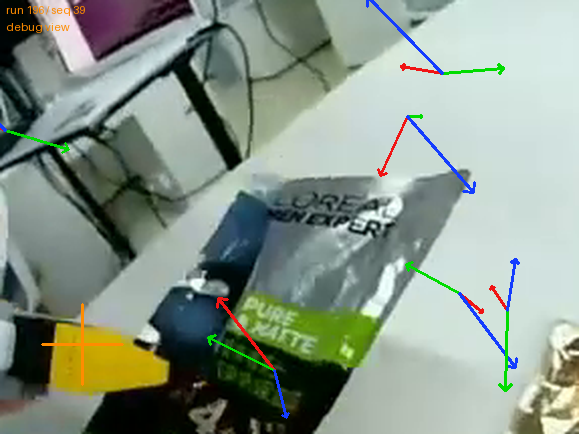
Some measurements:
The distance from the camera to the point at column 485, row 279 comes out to 19.9 centimetres.
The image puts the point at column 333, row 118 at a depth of 43.8 centimetres.
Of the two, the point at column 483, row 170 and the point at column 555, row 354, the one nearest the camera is the point at column 555, row 354.
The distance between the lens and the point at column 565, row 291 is 17.1 centimetres.
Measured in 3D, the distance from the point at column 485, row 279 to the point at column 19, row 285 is 130.7 centimetres.
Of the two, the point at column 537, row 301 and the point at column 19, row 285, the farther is the point at column 19, row 285.
